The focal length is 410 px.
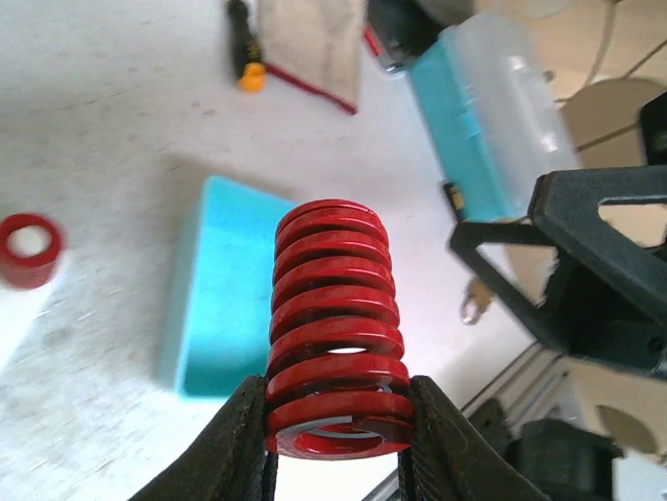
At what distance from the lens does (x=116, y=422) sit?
26.4 cm

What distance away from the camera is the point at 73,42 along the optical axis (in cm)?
30.9

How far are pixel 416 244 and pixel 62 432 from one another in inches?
15.33

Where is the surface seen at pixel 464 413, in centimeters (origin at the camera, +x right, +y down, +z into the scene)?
(14.5, 18.4, 47.1)

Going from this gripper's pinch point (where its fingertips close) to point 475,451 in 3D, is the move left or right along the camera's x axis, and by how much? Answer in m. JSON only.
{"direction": "right", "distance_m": 0.020}

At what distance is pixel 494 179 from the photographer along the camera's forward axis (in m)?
0.523

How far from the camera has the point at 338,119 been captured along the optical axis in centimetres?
47.5

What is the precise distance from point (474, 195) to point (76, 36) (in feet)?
1.524

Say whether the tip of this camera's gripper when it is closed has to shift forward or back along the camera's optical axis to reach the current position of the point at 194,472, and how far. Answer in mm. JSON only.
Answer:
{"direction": "back", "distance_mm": 41}

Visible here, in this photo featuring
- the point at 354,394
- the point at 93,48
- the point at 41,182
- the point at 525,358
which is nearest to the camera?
the point at 354,394

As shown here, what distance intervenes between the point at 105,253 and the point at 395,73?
1.498 ft

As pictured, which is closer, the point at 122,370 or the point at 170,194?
the point at 122,370

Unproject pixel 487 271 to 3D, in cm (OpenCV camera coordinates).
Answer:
(6.7, 0.7, 18.5)

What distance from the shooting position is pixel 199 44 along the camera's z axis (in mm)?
380

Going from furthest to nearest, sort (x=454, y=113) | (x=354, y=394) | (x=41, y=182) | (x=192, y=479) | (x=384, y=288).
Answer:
(x=454, y=113) > (x=41, y=182) > (x=384, y=288) > (x=354, y=394) > (x=192, y=479)

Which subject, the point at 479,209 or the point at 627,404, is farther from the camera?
the point at 627,404

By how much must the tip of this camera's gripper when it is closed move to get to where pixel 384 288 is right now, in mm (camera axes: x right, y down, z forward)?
(10, -26, 4)

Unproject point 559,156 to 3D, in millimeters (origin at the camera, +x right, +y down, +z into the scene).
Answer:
(287, -130, 527)

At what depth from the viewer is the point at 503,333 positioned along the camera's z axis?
0.577m

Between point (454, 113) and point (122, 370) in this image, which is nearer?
point (122, 370)

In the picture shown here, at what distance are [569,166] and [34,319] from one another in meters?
0.596

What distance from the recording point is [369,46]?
547mm

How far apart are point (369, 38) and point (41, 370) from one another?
0.516 metres

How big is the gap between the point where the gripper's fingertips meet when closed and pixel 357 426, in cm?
1.8

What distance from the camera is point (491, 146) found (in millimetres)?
516

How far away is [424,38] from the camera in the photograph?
24.28 inches

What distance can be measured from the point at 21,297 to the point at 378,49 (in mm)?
495
